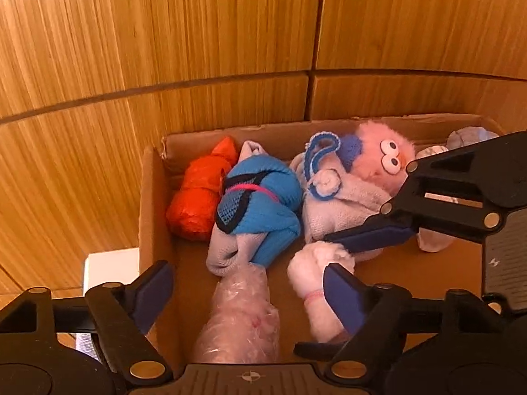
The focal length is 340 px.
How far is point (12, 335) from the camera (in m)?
0.061
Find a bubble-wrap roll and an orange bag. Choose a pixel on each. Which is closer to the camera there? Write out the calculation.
Bubble-wrap roll: at (240, 319), depth ~ 16.8 cm
Orange bag: at (196, 196), depth ~ 22.4 cm
Compare the depths: 16.8 < 22.4
Answer: bubble-wrap roll
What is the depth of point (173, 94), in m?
0.217
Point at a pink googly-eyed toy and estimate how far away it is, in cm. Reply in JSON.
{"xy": [382, 155], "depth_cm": 21.3}
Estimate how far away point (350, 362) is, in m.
0.062
